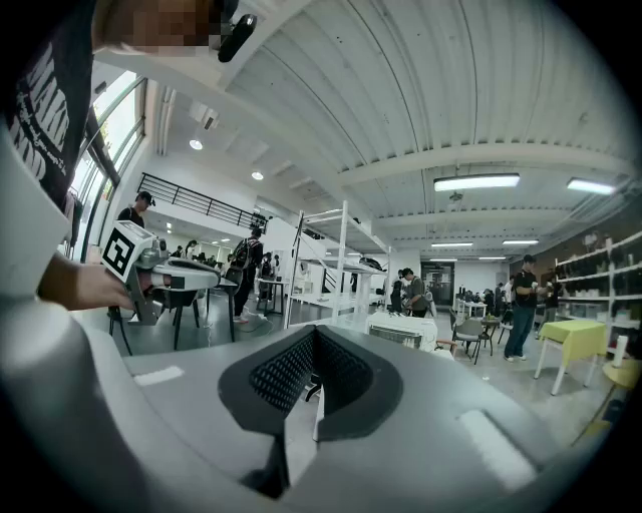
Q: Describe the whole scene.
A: The view looks out past a grey gripper with dark textured jaws into a large indoor space with a white ribbed ceiling and strip lights. A person close by on the left holds a device with a black-and-white square marker, and other people stand farther back. There are white shelves, chairs and a table with a yellow-green cover on the right.
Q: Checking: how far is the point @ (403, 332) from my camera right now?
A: 0.71 m
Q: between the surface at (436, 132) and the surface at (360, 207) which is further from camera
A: the surface at (360, 207)
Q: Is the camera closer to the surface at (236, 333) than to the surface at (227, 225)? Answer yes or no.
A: yes
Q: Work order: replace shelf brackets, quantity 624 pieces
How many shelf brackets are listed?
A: The work order lists 624 pieces.
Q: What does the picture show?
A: A fisheye view over a gripper's dark jaws shows a bright, white workshop-like room with several people, shelving and tables.
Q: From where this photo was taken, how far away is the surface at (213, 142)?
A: 3.84 m
